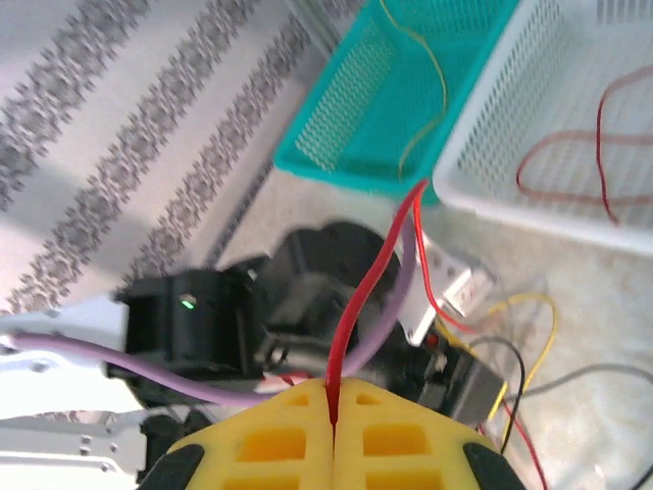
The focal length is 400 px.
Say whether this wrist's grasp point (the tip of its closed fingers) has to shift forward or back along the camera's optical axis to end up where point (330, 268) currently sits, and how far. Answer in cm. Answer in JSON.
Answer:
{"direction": "forward", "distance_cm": 12.2}

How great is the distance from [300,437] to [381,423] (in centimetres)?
1.4

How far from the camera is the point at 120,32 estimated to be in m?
0.605

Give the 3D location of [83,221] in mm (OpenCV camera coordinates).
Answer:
(-389, -45, 635)

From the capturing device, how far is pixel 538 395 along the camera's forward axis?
14.50 inches

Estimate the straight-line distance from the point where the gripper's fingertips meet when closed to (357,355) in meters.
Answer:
0.098

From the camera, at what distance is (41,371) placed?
213mm

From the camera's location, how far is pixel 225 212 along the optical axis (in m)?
0.813

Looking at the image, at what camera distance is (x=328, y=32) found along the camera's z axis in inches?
33.10

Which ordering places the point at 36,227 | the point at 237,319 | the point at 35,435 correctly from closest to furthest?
the point at 237,319 < the point at 35,435 < the point at 36,227

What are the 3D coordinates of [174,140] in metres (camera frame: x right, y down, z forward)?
(-0.268, -0.192, 0.705)

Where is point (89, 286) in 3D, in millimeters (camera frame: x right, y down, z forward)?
(-397, 62, 666)

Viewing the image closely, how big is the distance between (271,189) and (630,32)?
55.5 centimetres

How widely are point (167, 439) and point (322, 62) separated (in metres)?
0.783

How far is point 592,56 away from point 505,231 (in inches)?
9.61

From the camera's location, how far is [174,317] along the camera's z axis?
0.787 feet

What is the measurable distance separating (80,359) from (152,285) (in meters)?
0.058

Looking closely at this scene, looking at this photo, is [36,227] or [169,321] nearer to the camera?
[169,321]

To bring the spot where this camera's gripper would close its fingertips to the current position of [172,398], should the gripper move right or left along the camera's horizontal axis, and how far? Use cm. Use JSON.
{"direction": "left", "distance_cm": 9.1}

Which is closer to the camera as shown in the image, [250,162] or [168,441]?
[168,441]

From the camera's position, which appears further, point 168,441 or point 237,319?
point 168,441

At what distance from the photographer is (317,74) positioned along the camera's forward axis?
2.900 feet

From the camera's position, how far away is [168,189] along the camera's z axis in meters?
0.719

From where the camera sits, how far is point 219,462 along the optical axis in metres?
0.059

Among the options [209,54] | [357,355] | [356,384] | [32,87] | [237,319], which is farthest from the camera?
[209,54]

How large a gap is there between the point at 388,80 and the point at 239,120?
29.6cm

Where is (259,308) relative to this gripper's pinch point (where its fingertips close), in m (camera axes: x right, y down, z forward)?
(-0.042, 0.001, 0.153)
